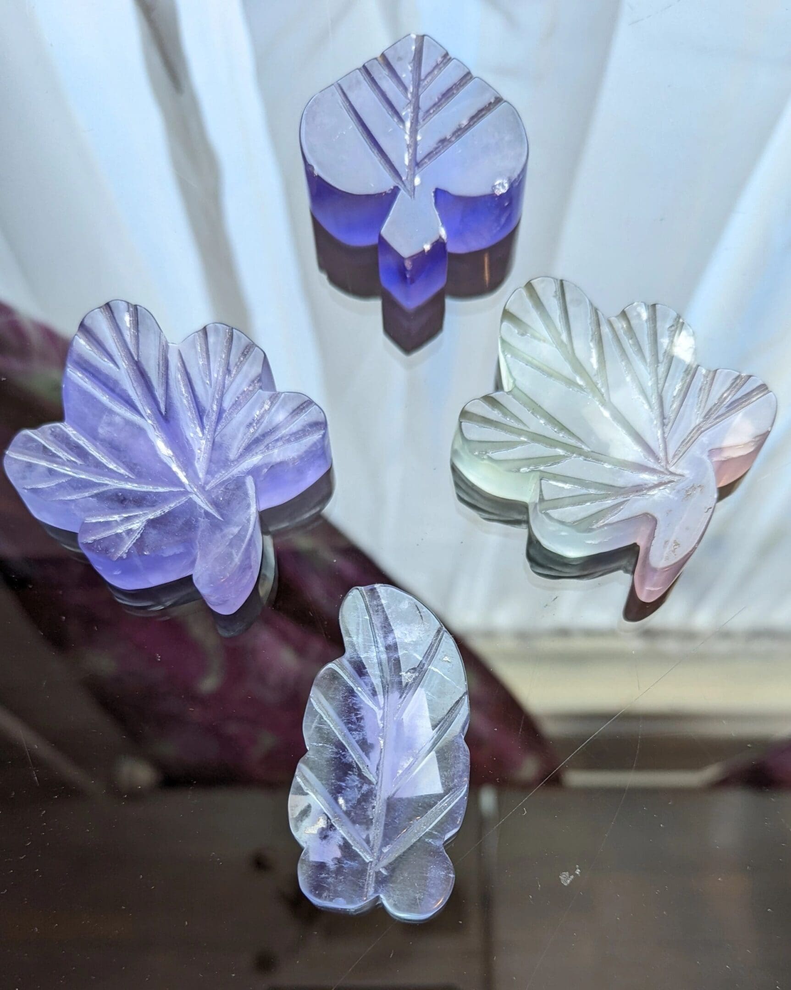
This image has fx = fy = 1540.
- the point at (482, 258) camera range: 17.8 cm
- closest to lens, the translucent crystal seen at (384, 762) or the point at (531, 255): The translucent crystal seen at (384, 762)
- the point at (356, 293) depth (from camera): 17.8 cm
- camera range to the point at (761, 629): 15.9 cm
